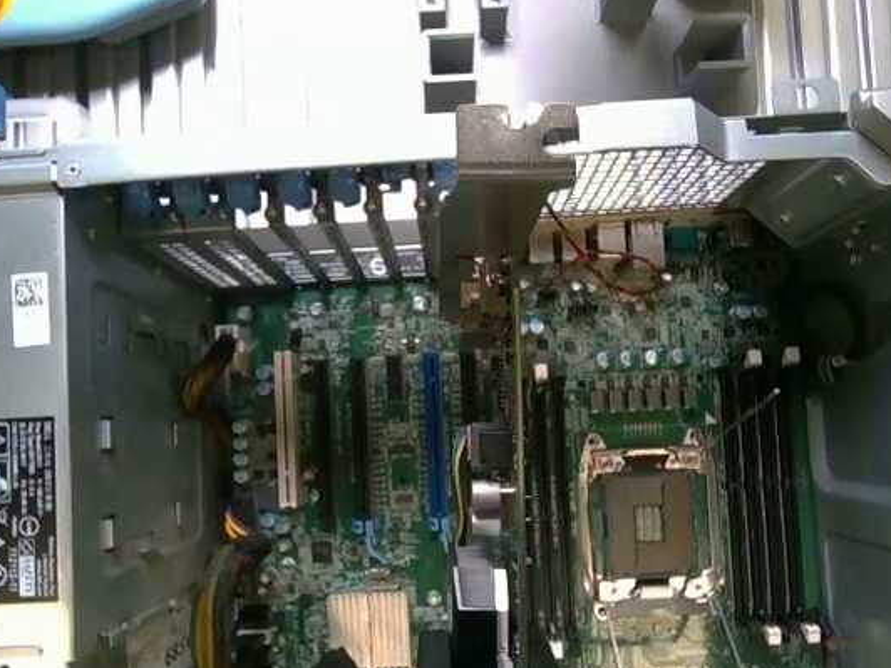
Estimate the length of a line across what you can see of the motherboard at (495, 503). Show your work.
True span ≈ 30.6 cm
Endpoints: (257, 520), (809, 482)
Apparent span = √((809 - 257)² + (520 - 482)²) = 553 px
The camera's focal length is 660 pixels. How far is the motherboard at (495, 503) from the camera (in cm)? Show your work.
Depth = focal length · true span / apparent span = 660 · 30.6 / 553 = 36.5 cm
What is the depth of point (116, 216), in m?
0.269
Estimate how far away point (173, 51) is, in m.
0.408
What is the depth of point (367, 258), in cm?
33.1
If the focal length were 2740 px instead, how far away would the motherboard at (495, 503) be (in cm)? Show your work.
Depth = focal length · true span / apparent span = 2740 · 30.6 / 553 = 151.6 cm
